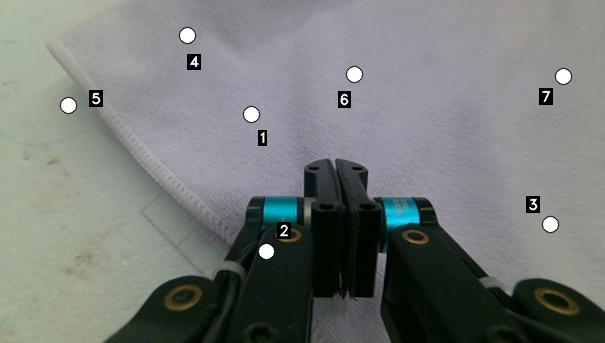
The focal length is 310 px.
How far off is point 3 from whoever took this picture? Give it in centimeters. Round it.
12 cm
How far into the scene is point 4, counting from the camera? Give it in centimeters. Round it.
18 cm
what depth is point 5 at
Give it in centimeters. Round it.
16 cm
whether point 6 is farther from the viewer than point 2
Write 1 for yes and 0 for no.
1
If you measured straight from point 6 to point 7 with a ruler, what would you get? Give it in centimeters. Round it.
13 cm
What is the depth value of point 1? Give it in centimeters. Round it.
16 cm
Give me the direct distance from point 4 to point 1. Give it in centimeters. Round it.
7 cm
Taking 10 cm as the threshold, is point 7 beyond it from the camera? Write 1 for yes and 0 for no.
1
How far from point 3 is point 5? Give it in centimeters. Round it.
23 cm
